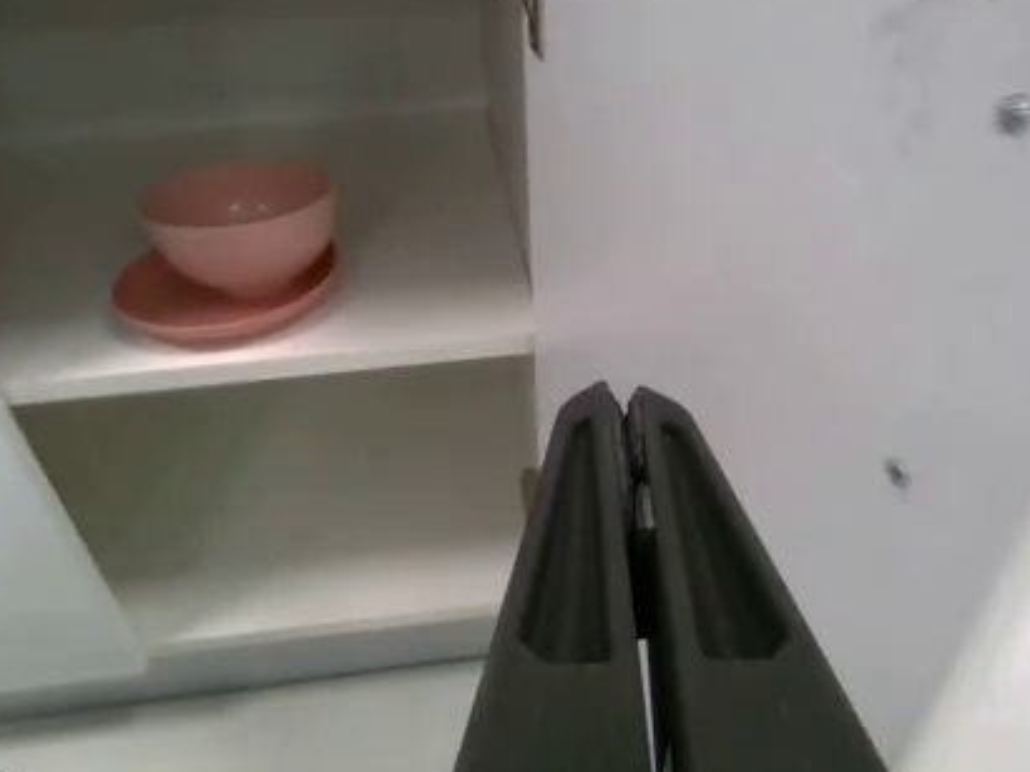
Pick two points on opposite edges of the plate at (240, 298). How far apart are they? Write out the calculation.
Real span ≈ 15.3 cm
Opposite edges: (111, 302), (330, 296)
Span in the image = √((330 - 111)² + (302 - 296)²) = 219 px
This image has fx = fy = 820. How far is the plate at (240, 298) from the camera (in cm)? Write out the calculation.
Distance from the camera = focal length × real span / span in the image = 820 × 15.3 / 219 = 57.3 cm
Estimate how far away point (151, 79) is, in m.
0.834
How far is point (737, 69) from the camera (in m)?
0.247
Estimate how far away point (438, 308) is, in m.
0.584
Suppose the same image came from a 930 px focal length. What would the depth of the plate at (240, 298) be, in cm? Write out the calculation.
Distance from the camera = focal length × real span / span in the image = 930 × 15.3 / 219 = 65.0 cm
